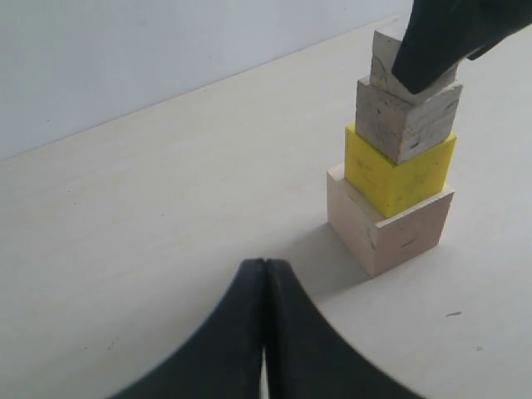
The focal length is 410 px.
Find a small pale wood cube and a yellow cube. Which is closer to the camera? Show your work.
Small pale wood cube: pixel (381, 243), depth: about 35.3 cm
Yellow cube: pixel (394, 187), depth: about 31.4 cm
Depths: 31.4 < 35.3
Closer: yellow cube
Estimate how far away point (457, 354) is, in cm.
33.6
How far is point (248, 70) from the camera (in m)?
0.680
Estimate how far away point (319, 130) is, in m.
0.553
